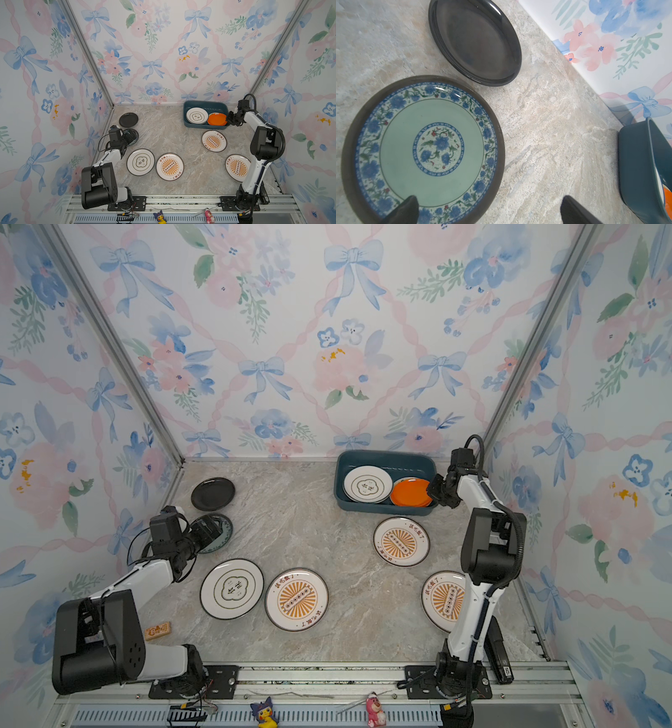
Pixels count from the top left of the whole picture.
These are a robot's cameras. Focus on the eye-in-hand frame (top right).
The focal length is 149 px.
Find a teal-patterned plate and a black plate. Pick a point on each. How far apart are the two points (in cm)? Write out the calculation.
Teal-patterned plate: pixel (432, 147), depth: about 16.2 cm
Black plate: pixel (475, 34), depth: about 22.6 cm
Gap in the image plane: about 15.4 cm
Depth gap = 22.6 - 16.2 = 6.4 cm
Straight-line distance = sqrt(gap in the image plane^2 + depth gap^2) = sqrt(15.4^2 + 6.4^2) = 16.7 cm
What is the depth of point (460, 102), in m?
0.18
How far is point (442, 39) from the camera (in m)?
0.18
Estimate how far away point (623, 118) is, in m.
0.51
